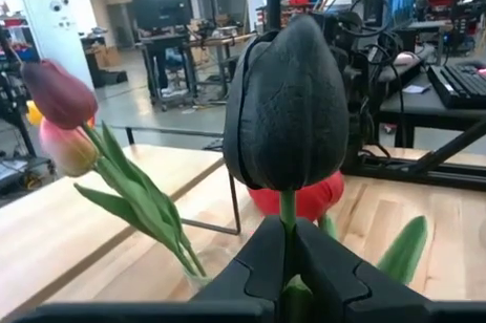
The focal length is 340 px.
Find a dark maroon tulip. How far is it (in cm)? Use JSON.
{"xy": [63, 97], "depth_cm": 20.8}
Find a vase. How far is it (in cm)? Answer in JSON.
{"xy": [215, 256], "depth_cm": 54.7}
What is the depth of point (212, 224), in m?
0.628
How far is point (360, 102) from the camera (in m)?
0.653
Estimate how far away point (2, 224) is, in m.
0.373
